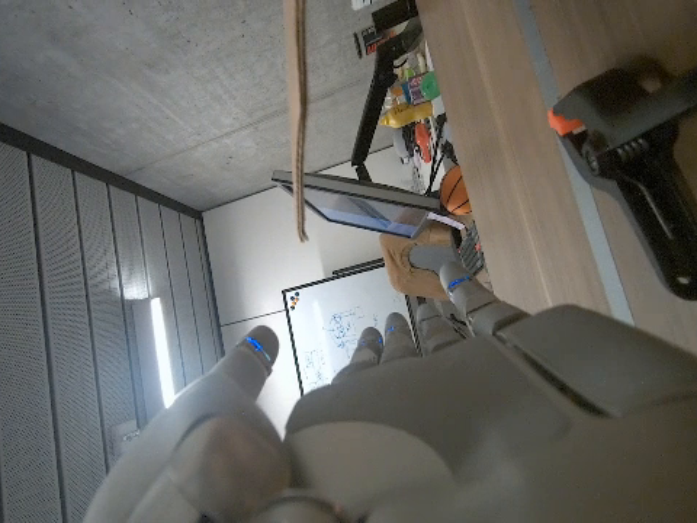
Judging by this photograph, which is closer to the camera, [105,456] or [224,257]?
[105,456]

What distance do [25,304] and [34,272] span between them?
0.13m

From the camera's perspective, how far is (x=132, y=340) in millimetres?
1594

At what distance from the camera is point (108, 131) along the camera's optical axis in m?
1.47

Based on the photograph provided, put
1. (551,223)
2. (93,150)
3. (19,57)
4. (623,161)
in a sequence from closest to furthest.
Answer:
1. (623,161)
2. (551,223)
3. (19,57)
4. (93,150)

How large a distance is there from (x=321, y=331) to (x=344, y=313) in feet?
0.62

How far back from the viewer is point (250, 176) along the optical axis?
89.04 inches

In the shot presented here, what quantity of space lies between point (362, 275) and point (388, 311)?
26.3cm

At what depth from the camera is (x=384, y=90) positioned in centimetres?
89.0

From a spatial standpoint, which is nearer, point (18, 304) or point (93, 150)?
point (18, 304)

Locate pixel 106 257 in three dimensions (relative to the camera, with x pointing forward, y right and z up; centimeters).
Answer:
(157.4, -127.6, 1.7)

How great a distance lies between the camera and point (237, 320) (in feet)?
7.76

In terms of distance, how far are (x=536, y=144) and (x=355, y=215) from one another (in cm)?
75.4

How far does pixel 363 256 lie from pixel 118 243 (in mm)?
1513

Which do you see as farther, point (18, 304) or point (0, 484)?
point (18, 304)

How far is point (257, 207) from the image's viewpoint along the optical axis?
2478 mm

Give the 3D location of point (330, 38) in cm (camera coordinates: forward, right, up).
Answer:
(136.8, -8.3, 84.2)

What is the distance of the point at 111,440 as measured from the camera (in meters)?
1.33

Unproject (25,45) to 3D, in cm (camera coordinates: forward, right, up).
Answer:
(100.3, -108.3, 66.4)

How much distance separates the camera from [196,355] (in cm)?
204.8

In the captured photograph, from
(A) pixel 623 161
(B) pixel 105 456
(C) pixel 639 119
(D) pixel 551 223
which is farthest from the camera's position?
(B) pixel 105 456

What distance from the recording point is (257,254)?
2417 millimetres

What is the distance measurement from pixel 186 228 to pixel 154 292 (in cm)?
63.1
